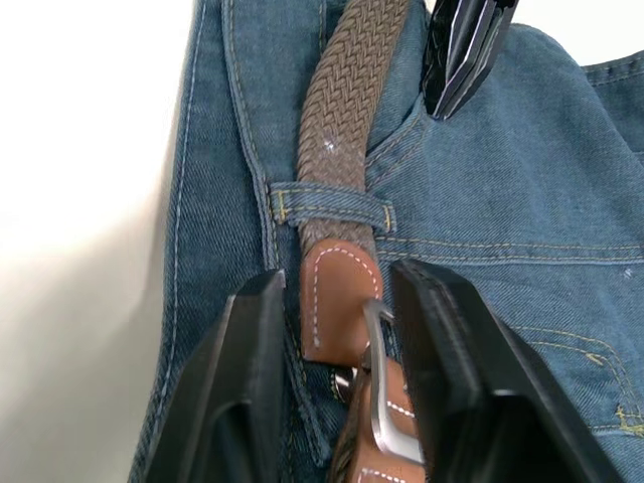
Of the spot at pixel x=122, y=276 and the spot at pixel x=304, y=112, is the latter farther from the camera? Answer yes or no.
Yes
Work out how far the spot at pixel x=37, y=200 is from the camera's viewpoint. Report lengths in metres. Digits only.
0.115
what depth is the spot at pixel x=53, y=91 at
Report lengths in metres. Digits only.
0.128
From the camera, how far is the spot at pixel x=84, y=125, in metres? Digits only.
0.128
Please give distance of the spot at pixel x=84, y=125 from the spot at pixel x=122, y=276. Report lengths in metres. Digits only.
0.053
